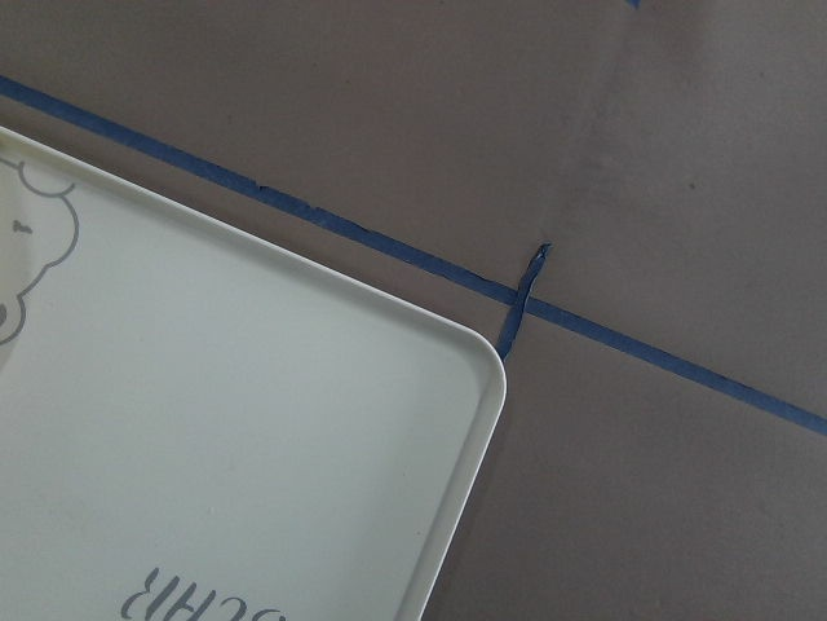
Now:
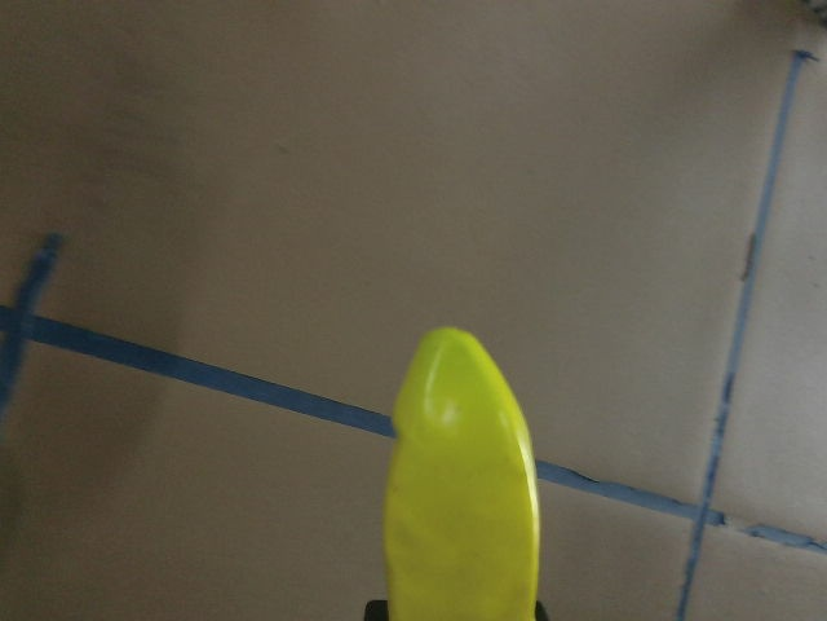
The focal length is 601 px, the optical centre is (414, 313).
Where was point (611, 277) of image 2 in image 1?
out of view
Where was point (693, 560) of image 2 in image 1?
out of view
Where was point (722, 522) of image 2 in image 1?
out of view
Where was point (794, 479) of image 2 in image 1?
out of view
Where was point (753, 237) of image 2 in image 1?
out of view
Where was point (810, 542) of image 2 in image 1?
out of view
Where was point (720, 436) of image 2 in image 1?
out of view
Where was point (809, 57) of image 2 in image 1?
out of view
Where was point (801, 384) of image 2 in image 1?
out of view
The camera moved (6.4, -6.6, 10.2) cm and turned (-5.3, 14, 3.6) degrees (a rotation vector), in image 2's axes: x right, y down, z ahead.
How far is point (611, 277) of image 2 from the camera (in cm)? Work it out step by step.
In image 1: out of view, so can't triangulate
Estimated depth ≈ 33.8 cm
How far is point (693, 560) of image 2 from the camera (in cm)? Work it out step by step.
In image 1: out of view, so can't triangulate
Estimated depth ≈ 35.7 cm
